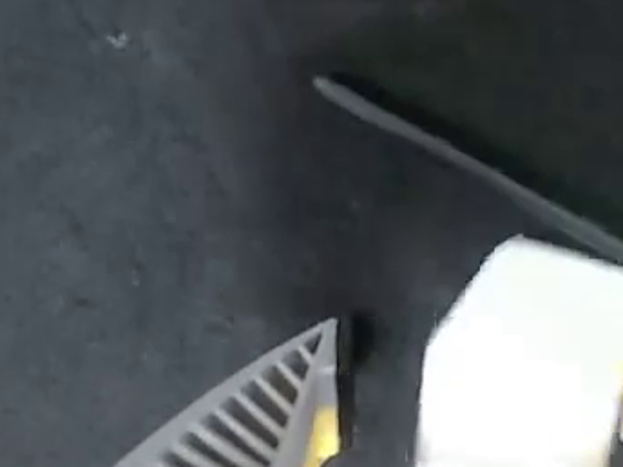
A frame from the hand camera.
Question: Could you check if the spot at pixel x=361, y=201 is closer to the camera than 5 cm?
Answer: no

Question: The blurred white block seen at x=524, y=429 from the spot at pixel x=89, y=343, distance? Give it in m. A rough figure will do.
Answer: approx. 0.07 m

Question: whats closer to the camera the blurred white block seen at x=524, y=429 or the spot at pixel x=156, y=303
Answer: the blurred white block seen at x=524, y=429

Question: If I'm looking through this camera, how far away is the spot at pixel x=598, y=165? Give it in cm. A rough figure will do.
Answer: approx. 11 cm

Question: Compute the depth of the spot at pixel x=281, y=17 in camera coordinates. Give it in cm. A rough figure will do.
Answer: approx. 10 cm

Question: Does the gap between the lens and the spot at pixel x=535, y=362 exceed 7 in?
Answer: no

